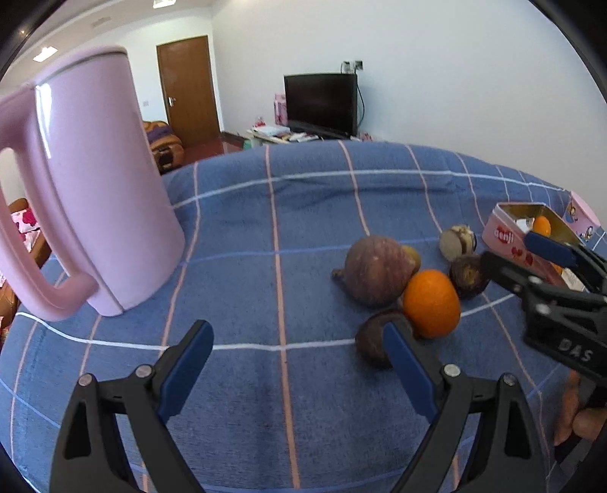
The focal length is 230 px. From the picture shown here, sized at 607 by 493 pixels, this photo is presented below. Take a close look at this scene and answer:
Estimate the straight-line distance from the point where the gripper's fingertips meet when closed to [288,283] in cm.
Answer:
5.3

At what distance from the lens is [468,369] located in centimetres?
11.4

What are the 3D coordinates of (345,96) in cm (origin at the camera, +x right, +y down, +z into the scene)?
(31.3, -104.6, 119.6)

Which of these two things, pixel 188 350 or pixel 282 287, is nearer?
pixel 188 350

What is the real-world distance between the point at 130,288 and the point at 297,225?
168 mm

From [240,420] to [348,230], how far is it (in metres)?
0.189

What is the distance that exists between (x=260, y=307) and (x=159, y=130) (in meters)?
3.494

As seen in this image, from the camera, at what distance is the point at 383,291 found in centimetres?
14.0

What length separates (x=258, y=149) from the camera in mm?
255

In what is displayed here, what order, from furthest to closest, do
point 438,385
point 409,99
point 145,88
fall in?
1. point 145,88
2. point 409,99
3. point 438,385

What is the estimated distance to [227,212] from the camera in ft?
0.800

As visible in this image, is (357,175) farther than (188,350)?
Yes

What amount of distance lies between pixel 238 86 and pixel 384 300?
11.503 ft

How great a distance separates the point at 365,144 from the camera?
25.2 cm

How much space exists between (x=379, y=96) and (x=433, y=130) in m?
0.423

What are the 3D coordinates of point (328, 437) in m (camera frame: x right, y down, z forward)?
(0.017, 0.096, 0.098)

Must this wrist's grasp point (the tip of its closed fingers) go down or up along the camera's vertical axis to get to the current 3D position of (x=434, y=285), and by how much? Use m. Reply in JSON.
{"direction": "up", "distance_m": 0.019}

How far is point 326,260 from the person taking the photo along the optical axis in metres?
0.198

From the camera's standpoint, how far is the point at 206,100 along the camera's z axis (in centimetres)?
309.4

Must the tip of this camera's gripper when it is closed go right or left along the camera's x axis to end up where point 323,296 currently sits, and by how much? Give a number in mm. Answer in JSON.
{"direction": "right", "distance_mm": 20}

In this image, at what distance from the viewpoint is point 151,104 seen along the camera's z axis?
256.6 cm

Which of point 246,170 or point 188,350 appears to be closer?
point 188,350

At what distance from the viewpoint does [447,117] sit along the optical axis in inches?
34.08

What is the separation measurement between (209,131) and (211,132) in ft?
0.163

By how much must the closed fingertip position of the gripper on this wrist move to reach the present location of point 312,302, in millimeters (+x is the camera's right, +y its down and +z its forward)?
(12, -3, 35)

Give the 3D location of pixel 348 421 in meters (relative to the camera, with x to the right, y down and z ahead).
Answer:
(0.029, 0.090, 0.104)

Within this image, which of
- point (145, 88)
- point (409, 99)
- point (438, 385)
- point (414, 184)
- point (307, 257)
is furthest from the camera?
point (145, 88)
